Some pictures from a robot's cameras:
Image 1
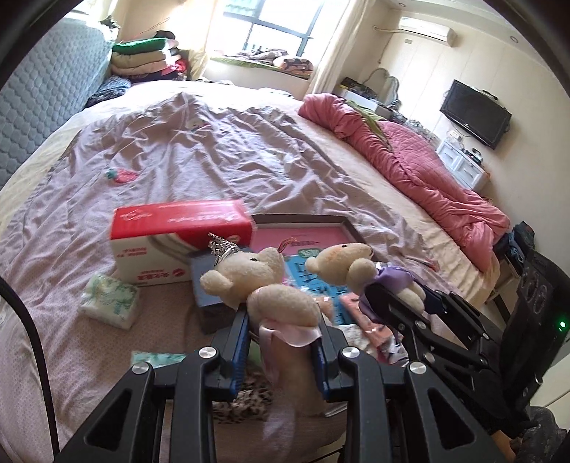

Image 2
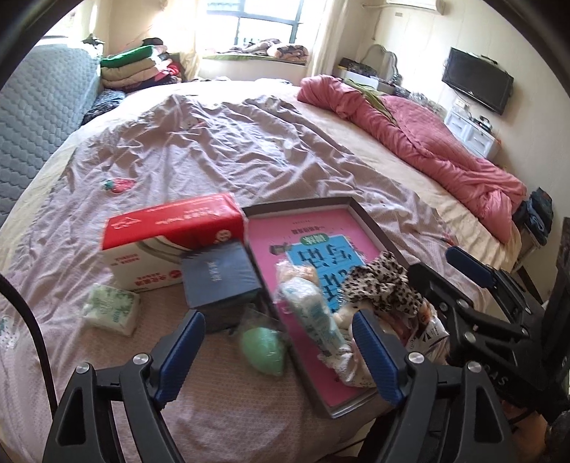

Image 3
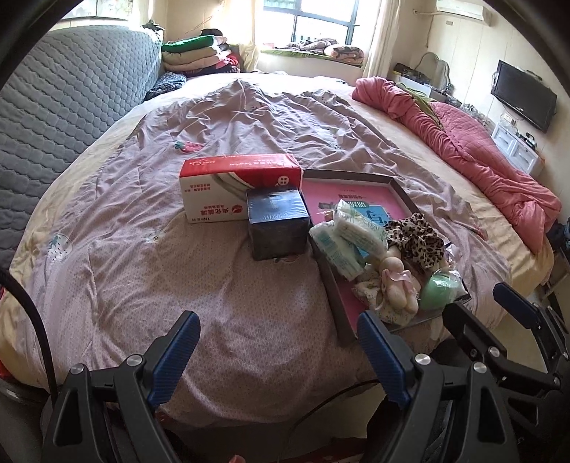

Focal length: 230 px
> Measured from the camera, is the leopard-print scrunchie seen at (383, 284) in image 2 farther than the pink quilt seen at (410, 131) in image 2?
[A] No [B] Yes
[A] No
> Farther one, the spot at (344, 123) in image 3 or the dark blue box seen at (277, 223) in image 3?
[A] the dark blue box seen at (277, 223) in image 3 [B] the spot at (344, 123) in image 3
[B] the spot at (344, 123) in image 3
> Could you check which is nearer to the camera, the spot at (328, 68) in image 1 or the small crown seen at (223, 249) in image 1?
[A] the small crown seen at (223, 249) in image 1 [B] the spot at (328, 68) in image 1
[A] the small crown seen at (223, 249) in image 1
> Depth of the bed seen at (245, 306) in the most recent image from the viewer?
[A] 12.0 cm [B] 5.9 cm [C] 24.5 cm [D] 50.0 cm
[C] 24.5 cm
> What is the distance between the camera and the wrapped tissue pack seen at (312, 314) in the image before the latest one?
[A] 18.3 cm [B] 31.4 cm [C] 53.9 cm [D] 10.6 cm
[A] 18.3 cm
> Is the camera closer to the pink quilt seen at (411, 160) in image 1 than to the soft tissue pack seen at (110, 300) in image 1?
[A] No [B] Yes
[A] No
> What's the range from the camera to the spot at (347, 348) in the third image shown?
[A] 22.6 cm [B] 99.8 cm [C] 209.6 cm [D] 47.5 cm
[A] 22.6 cm
